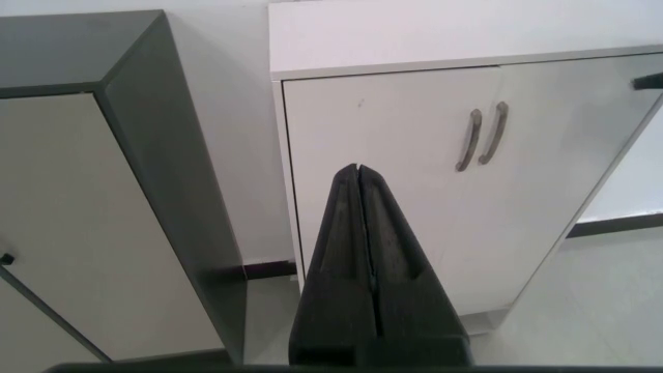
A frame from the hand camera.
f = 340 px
pixel column 576, row 52/pixel column 52, row 20 closer to camera = Pixel column 576, row 52.
pixel column 54, row 60/pixel column 476, row 321 closer to camera = Pixel column 54, row 60.
pixel column 481, row 172/pixel column 639, row 232 closer to camera = Pixel column 481, row 172.
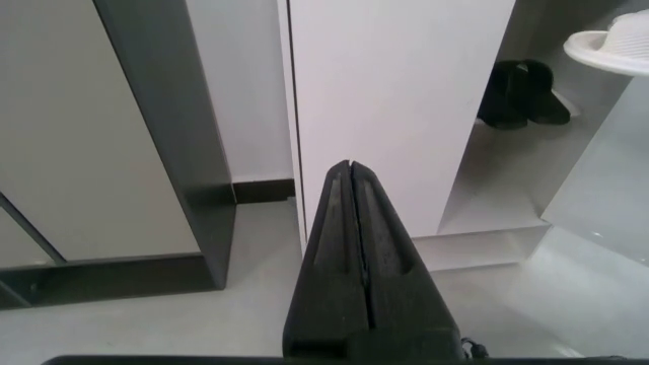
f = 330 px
pixel column 531, row 143/pixel column 100, row 172 closer to camera = Pixel column 100, row 172.
pixel column 499, row 37/pixel column 276, row 178 closer to camera = Pixel column 499, row 37.
pixel column 297, row 168/pixel column 390, row 92 closer to camera = Pixel column 390, row 92.
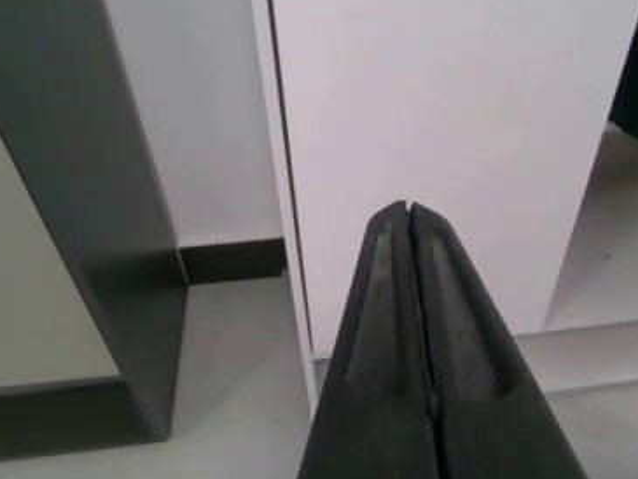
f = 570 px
pixel column 266, row 333/pixel column 378, row 147 closer to camera = Pixel column 378, row 147.
pixel column 170, row 289/pixel column 158, row 434 closer to camera = Pixel column 158, row 434.
